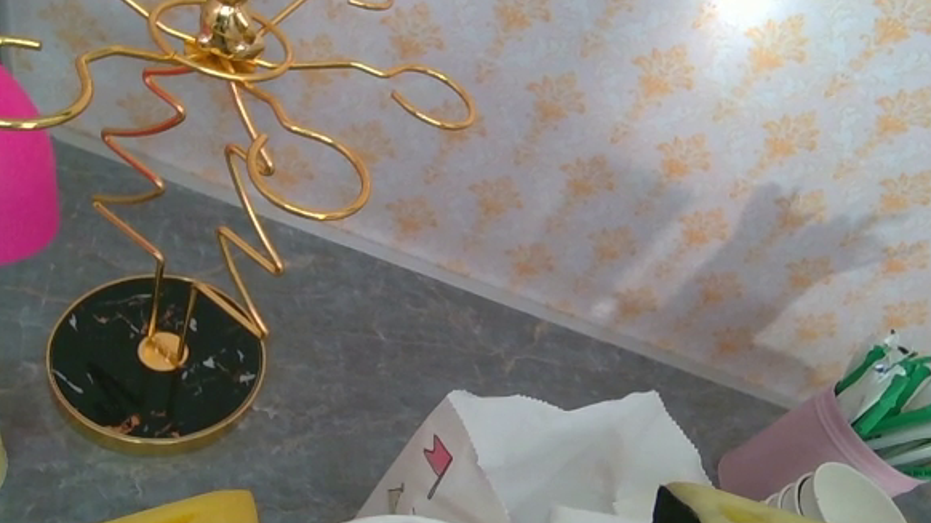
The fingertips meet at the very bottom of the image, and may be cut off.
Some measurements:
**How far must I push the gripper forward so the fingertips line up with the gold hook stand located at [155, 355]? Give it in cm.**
33.4 cm along the approach axis.

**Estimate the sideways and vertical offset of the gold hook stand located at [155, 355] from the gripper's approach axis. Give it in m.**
Move 0.227 m left and 0.184 m down.

